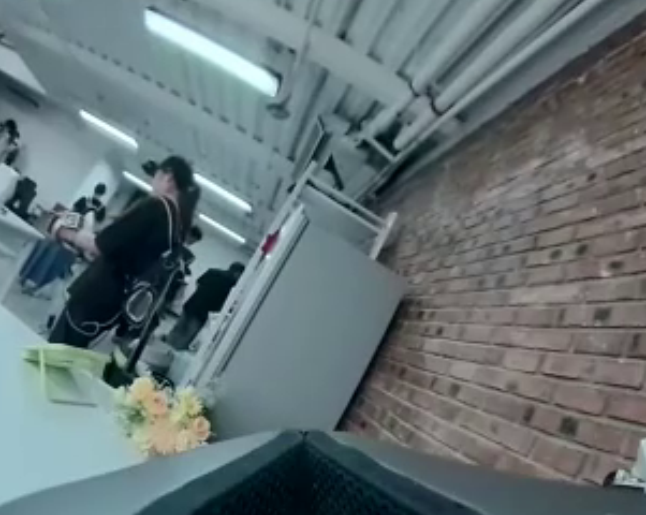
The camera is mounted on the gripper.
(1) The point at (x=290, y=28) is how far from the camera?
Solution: 1.909 m.
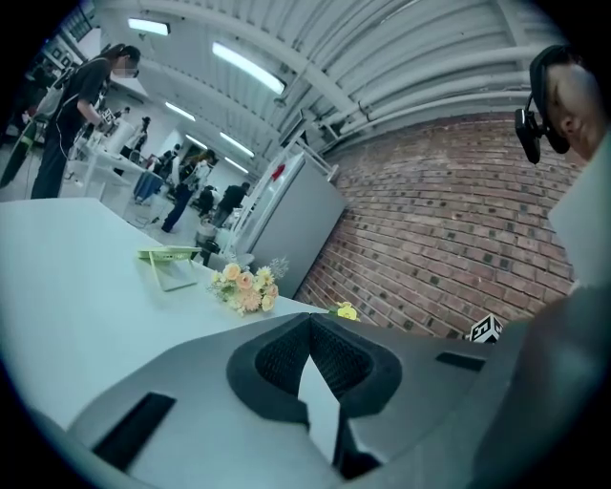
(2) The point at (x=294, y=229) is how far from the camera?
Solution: 1.008 m.
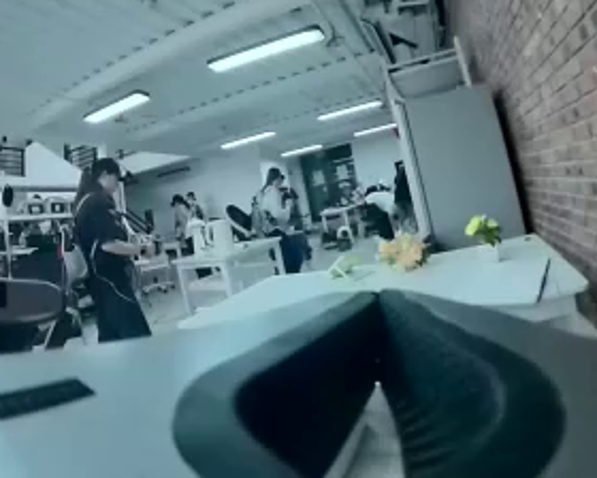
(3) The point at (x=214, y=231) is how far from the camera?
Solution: 2.756 m.
